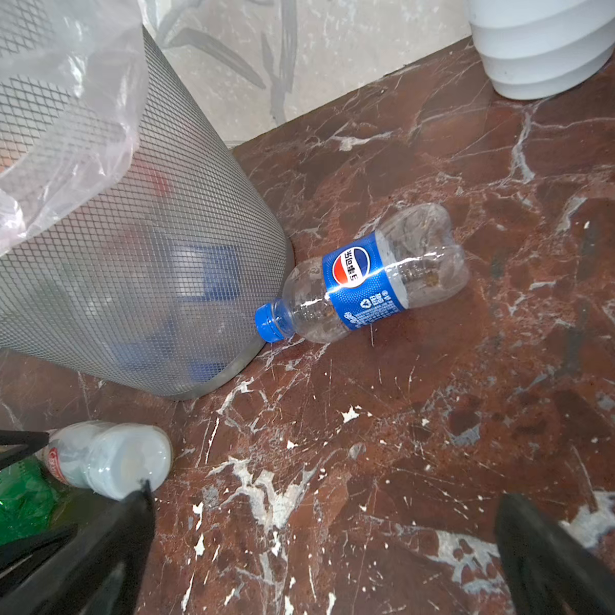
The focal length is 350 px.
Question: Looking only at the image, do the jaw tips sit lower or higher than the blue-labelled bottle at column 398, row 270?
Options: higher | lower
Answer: lower

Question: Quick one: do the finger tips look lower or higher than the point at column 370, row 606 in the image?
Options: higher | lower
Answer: higher

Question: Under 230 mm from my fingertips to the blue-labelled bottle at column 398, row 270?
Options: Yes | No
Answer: Yes

